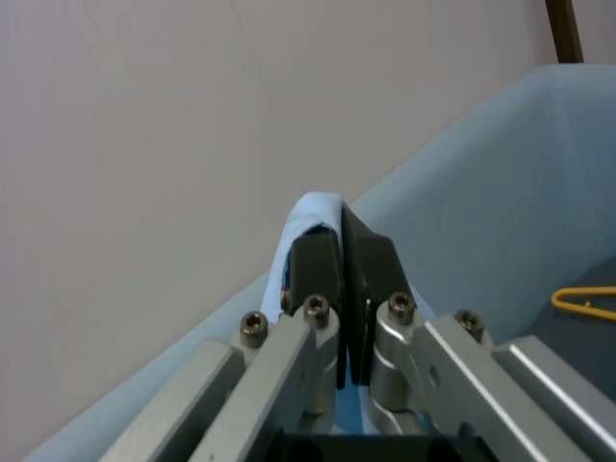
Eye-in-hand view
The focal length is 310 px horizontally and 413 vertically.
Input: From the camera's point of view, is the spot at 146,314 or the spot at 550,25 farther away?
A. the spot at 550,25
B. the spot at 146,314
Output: A
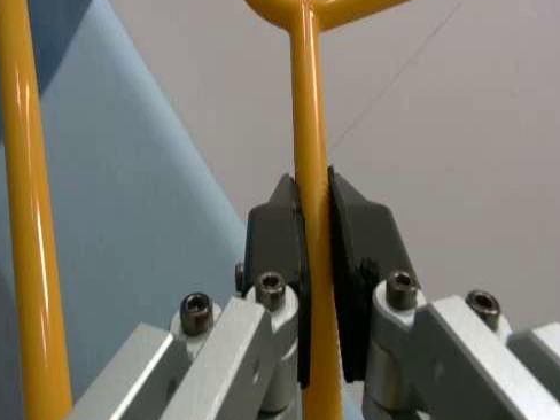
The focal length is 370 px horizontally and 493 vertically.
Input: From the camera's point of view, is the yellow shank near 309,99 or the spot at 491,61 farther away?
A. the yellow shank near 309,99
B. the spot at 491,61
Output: B
